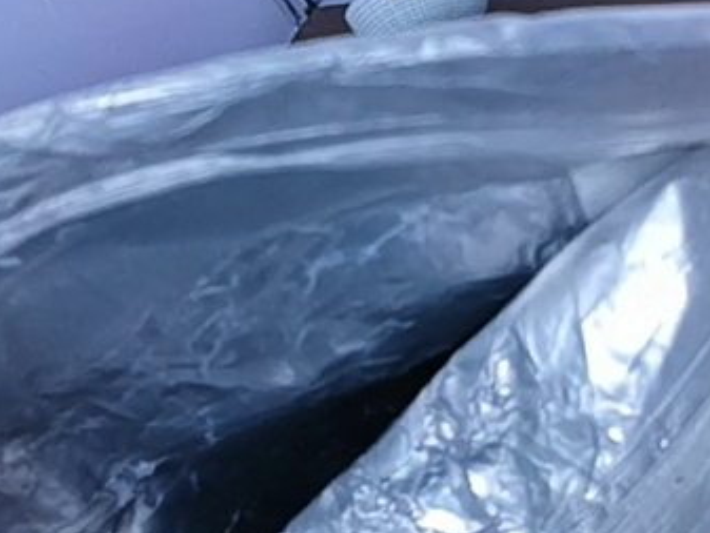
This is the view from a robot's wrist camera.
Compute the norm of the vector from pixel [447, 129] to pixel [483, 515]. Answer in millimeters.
46 millimetres

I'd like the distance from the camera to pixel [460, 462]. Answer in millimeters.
85 millimetres

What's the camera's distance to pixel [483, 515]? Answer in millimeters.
83 millimetres

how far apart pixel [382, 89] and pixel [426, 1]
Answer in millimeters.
451 millimetres

